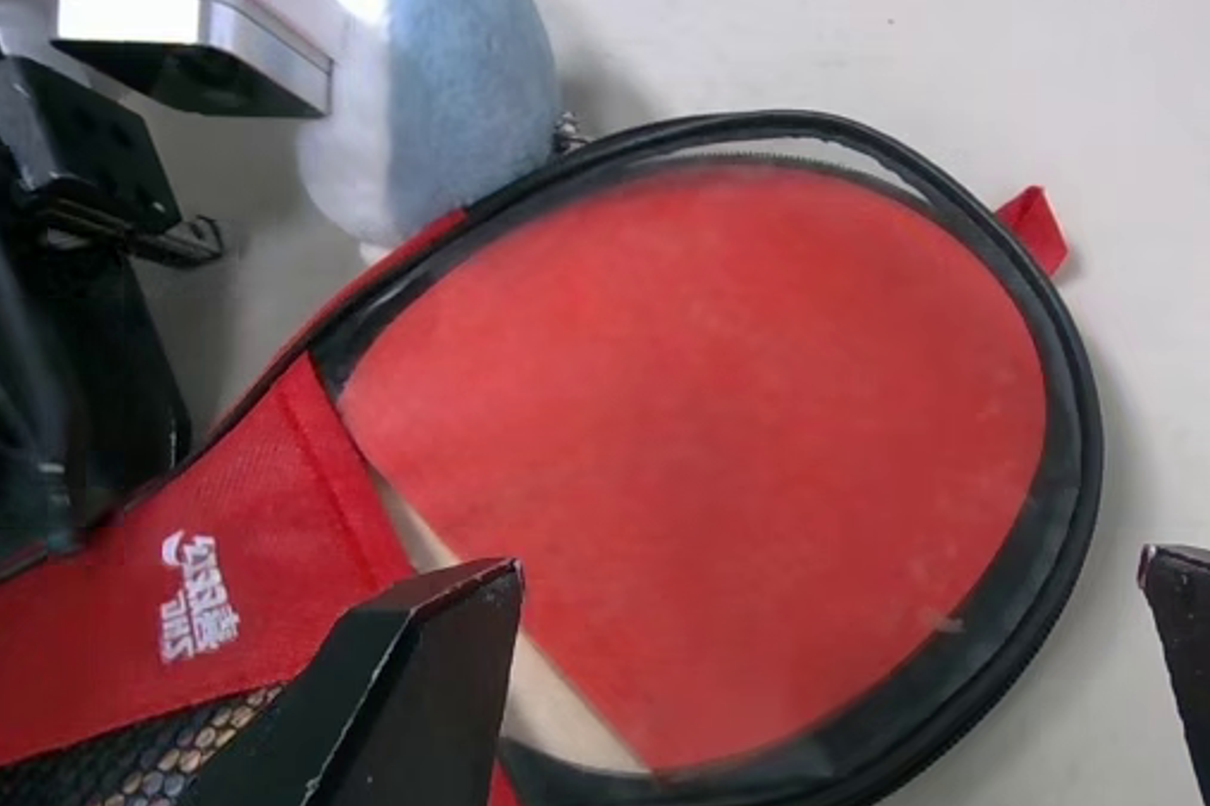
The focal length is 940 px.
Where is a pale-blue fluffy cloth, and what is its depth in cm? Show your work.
Position in the image: (445, 84)
Opposite edges: (338, 69), (559, 108)
Apparent span = sqrt((559 - 338)^2 + (108 - 69)^2) = 224 px
Real span ≈ 5.7 cm
Distance from the camera = focal length * real span / apparent span = 940 * 5.7 / 224 = 23.9 cm
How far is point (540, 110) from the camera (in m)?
0.246
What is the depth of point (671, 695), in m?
0.181
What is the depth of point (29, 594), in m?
0.195
